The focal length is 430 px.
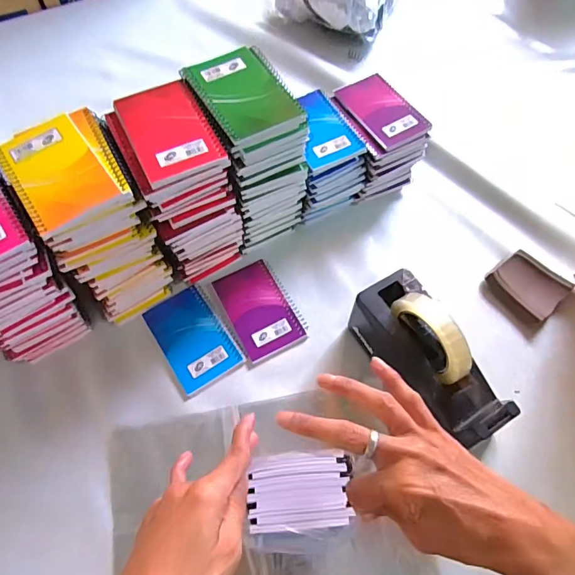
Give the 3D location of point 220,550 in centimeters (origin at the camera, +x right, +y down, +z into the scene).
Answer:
(-4.0, 15.6, 25.4)

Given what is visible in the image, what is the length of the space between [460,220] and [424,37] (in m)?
0.599

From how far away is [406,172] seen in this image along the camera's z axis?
0.657m

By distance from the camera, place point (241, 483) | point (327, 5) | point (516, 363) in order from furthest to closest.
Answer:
point (327, 5), point (516, 363), point (241, 483)

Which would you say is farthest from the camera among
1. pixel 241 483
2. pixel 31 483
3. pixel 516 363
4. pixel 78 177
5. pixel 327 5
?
pixel 327 5

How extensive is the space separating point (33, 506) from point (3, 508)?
0.114 feet

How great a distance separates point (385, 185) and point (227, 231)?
263 mm

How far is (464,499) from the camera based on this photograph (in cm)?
24.9

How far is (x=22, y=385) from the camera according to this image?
53.2cm

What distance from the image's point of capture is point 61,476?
0.482 meters

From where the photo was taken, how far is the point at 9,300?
44.9cm

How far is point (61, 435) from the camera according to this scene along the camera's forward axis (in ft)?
1.657

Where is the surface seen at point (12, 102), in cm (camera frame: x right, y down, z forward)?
(-50.5, -34.0, 78.4)

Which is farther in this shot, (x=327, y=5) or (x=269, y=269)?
(x=327, y=5)

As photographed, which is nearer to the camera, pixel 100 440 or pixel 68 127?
pixel 68 127

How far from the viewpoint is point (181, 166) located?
1.407ft

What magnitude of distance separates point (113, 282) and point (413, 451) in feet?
1.358

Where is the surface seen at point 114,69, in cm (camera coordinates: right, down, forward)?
(-33.8, -42.5, 83.5)

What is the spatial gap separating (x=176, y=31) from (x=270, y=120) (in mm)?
600

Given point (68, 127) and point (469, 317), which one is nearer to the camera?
point (68, 127)

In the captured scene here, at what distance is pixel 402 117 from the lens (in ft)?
1.977

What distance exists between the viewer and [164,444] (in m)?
0.496

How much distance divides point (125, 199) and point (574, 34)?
3.220ft
